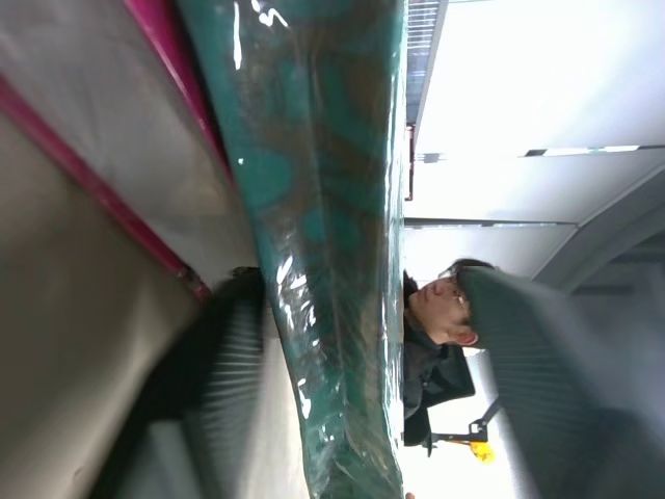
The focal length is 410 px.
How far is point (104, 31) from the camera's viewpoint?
5.6 centimetres

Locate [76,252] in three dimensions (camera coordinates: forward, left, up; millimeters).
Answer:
(67, 42, 0)

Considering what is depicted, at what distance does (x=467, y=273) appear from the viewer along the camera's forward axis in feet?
0.343

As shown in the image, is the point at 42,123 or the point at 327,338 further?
the point at 327,338

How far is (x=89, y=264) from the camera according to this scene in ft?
0.228

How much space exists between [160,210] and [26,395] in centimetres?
3.7

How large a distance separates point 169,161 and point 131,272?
2.3 centimetres

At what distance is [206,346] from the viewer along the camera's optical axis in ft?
0.249

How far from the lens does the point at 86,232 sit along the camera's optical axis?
0.069 metres

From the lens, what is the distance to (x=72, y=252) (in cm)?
6.6

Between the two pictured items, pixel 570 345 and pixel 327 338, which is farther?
pixel 327 338

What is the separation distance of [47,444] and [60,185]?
40 mm

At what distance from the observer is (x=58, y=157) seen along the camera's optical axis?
2.52 inches

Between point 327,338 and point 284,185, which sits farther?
point 327,338

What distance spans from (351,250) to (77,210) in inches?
1.84

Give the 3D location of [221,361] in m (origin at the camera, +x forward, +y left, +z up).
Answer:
(0.075, 0.021, -0.020)

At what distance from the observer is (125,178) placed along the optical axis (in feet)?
0.236

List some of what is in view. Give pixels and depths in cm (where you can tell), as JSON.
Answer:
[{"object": "pink book", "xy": [180, 63], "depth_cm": 5.4}, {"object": "person", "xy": [436, 332]}]
